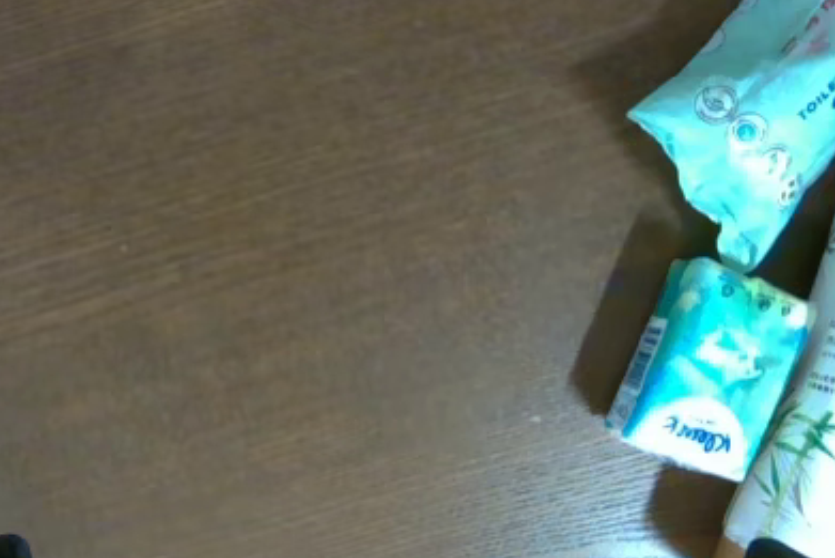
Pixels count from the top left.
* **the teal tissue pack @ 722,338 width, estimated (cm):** 5.4
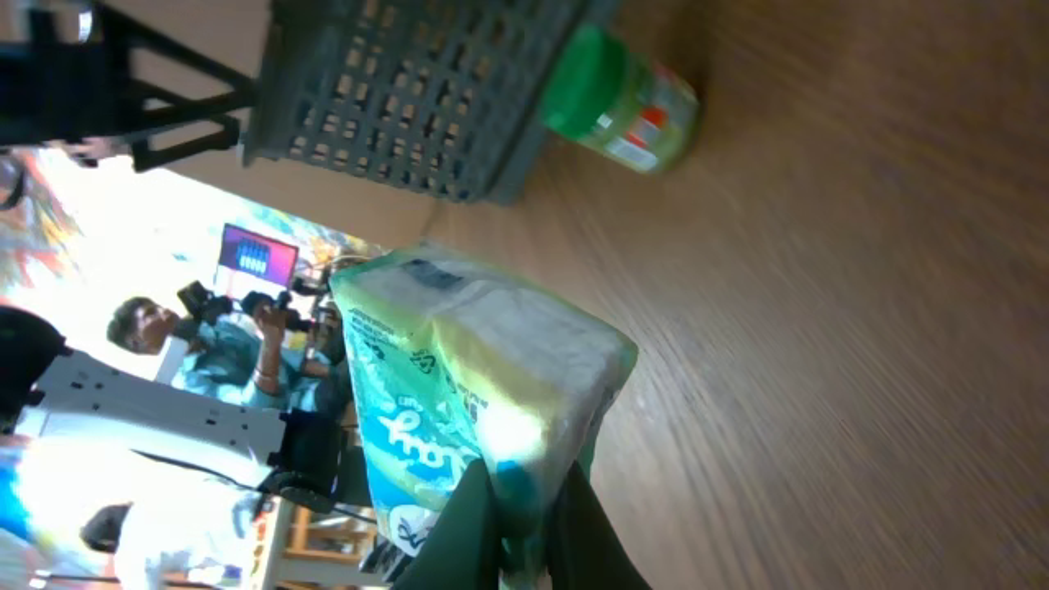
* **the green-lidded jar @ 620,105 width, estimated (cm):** 6.1
